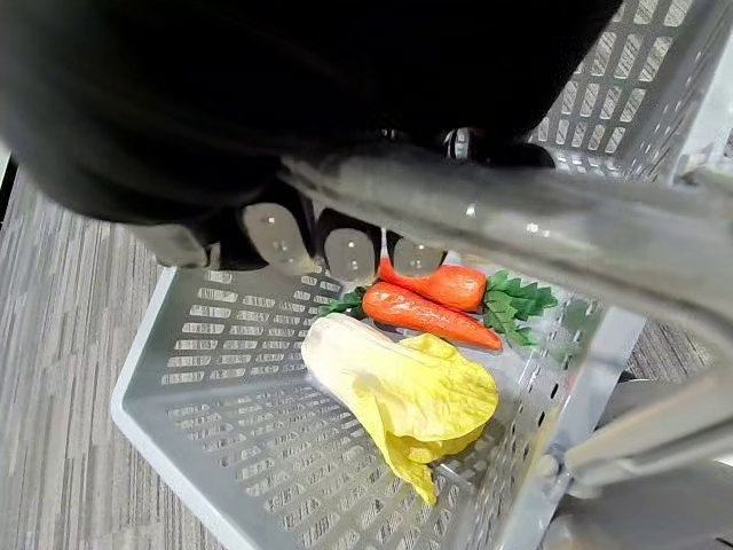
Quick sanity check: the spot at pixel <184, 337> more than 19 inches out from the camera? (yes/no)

No

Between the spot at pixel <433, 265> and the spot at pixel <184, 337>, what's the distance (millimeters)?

Roughly 234 millimeters in a straight line.

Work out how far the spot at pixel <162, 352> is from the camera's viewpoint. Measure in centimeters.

Roughly 25.3 centimeters from the viewpoint.

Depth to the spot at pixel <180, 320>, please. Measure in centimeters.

The spot at pixel <180, 320> sits about 25.6 centimeters away.

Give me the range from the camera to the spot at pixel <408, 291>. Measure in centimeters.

The camera is 36.2 centimeters from the spot at pixel <408, 291>.

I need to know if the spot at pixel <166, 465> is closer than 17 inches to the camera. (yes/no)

Yes

